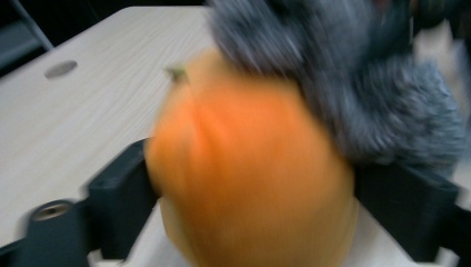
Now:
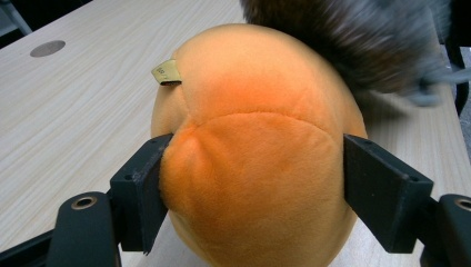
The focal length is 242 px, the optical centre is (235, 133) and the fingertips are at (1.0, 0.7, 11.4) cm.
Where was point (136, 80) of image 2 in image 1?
[142, 101]
